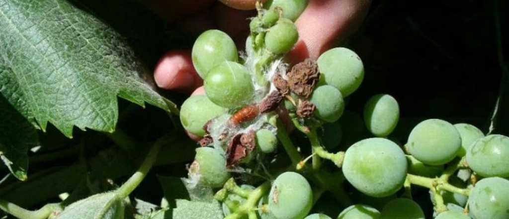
> How far are the green stem at pixel column 140, row 172 and the green grape at pixel column 376, row 166 from each other? No need to be exact.
Around 8 centimeters.
> Nearer to camera: the green stem at pixel column 140, row 172, or the green grape at pixel column 376, row 166?
The green grape is nearer.
> Before the grasp: does the green grape at pixel column 376, row 166 fit within a 4 centimeters grip aperture? (Y/N)
Y
